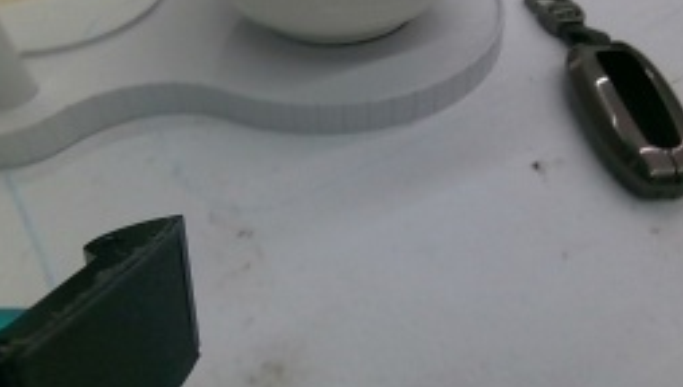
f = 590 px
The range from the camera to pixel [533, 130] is 24 cm.
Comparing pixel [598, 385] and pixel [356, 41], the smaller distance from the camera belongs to pixel [598, 385].
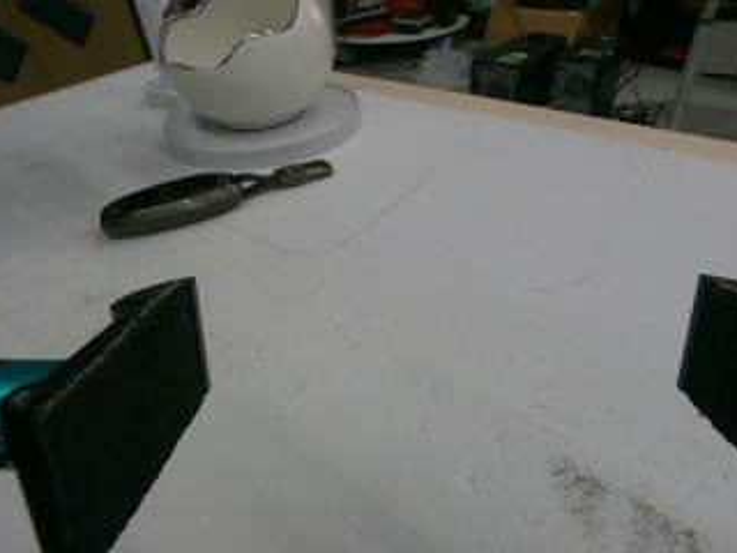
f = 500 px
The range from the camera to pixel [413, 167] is 37 cm.
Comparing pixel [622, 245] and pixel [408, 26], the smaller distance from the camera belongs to pixel [622, 245].
